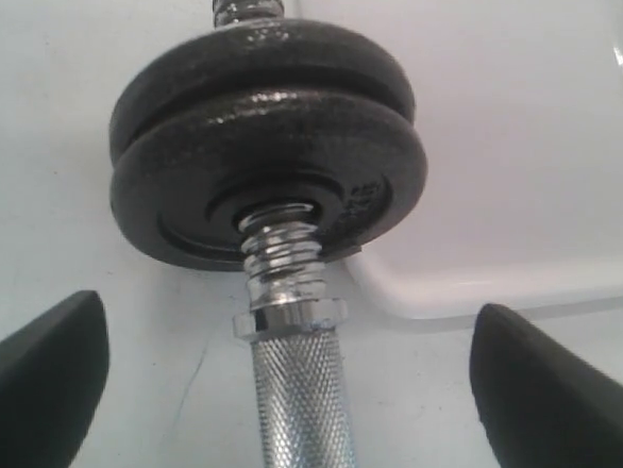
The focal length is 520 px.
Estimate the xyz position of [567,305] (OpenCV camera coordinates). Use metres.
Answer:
(0.109, 0.031, 0.229)

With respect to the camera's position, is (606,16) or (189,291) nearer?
(189,291)

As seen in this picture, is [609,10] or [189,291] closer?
[189,291]

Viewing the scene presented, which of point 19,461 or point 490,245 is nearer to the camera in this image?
point 19,461

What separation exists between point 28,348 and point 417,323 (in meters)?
0.15

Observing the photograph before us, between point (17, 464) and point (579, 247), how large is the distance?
223 millimetres

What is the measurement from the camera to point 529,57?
25.9 cm

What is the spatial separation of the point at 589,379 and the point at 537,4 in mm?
242

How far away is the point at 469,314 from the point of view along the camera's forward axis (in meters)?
0.21

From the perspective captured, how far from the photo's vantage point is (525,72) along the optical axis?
255mm

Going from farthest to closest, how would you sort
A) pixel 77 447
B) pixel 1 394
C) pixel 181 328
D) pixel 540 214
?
pixel 540 214, pixel 181 328, pixel 77 447, pixel 1 394

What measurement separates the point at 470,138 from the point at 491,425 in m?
0.15

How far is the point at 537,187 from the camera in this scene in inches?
9.28

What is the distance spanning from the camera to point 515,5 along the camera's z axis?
10.56 inches

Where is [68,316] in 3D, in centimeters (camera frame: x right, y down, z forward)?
(-4.5, 1.5, 9.9)

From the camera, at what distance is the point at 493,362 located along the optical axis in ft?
0.37

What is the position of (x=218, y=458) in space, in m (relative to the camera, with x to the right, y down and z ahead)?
(-0.031, 0.074, 0.175)

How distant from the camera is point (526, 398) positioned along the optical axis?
0.10 metres

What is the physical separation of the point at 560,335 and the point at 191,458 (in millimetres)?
155

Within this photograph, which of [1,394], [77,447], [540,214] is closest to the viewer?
[1,394]

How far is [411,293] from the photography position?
200mm

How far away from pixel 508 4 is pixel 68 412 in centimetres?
26.7

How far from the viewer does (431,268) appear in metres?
0.21
